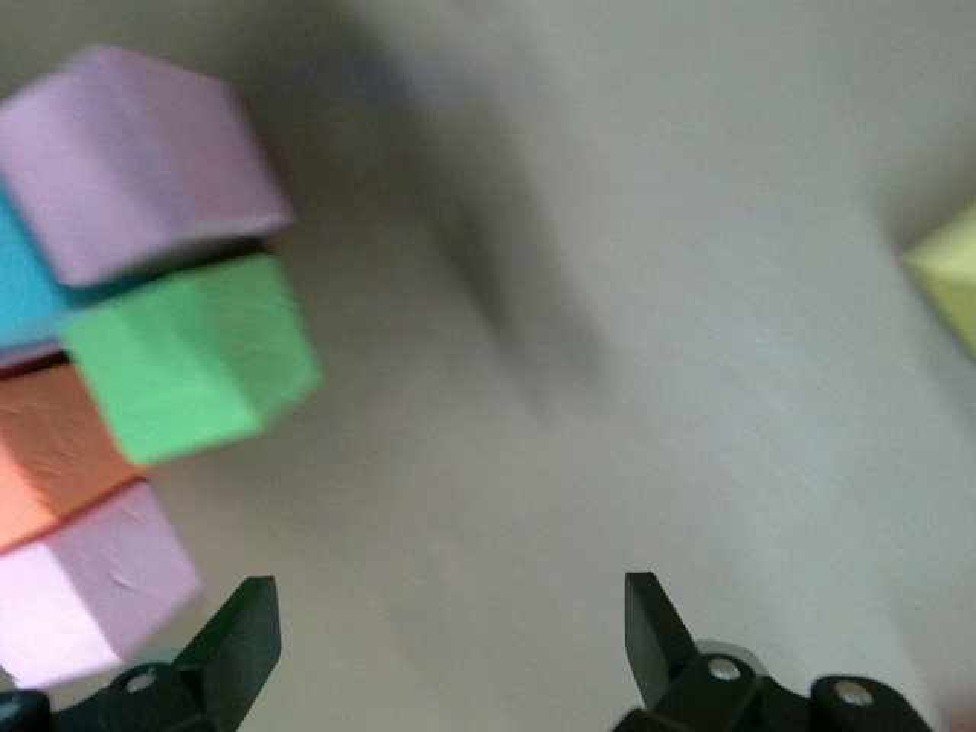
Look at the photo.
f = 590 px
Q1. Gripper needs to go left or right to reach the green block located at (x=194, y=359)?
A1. left

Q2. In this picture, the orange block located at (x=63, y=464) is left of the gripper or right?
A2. left

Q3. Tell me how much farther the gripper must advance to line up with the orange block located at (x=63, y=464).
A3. 9.2 centimetres

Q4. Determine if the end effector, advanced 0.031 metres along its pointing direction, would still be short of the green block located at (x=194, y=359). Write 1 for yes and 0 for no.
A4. 1

